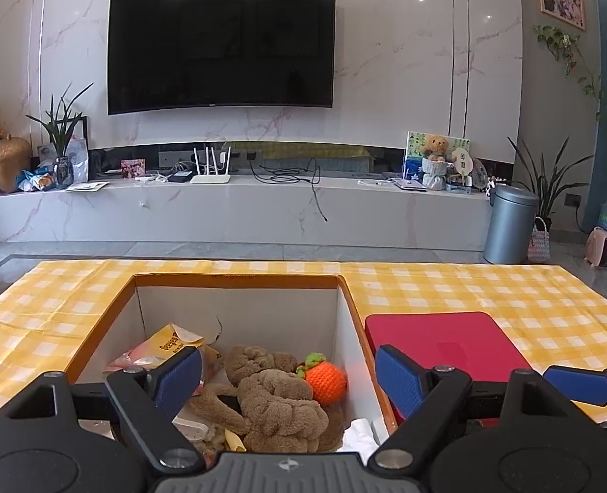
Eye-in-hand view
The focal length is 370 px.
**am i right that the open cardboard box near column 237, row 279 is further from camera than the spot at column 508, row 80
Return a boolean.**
False

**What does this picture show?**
An open box holding a brown plush toy and other small items sits on a covered table in a living room, with black and blue gripper parts in the foreground.

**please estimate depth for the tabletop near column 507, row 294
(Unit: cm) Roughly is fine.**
55cm

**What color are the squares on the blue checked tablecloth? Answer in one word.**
Yellow

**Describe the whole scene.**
In a living room, a table with a checked cloth holds an open box of soft toys and packets, next to a flat red object. Black gripper parts with blue pads reach in from the bottom of the view. Behind the table, a large dark TV hangs on a marble-look wall above a long low bench with a white router, plants and small items, and a grey bin stands to the right.

